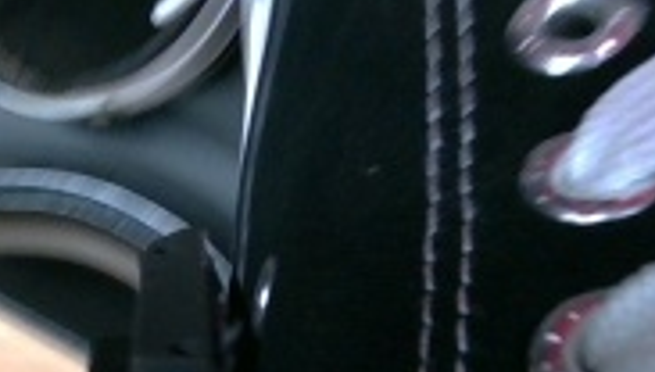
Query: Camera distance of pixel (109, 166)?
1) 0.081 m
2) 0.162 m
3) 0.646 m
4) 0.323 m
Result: 2
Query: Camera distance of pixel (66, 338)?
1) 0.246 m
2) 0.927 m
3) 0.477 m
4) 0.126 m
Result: 1
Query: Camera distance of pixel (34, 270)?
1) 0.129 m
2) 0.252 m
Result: 2
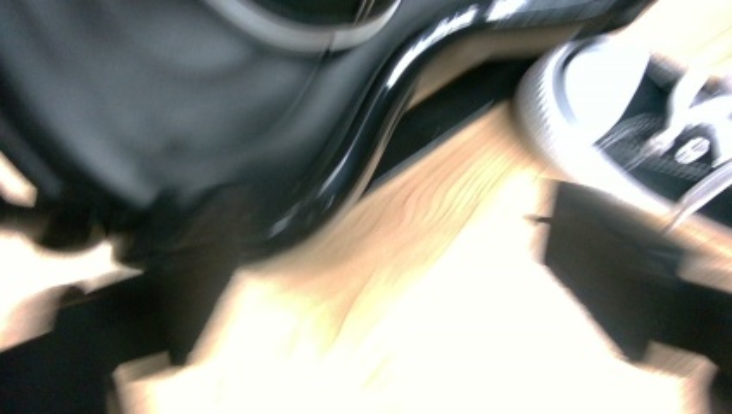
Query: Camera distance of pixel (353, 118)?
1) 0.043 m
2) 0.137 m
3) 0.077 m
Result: 2
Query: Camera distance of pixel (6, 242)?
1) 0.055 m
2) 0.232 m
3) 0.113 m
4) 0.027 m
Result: 2
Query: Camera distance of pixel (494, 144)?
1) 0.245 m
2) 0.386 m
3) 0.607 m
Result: 1
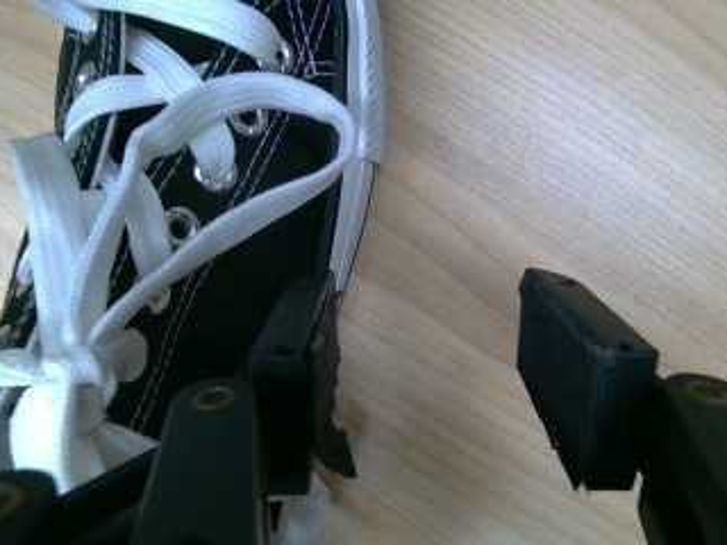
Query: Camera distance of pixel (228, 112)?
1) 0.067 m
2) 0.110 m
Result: 2
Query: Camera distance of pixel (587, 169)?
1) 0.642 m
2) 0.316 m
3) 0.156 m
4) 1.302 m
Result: 3
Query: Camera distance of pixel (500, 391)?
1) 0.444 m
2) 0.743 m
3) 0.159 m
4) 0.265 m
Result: 3
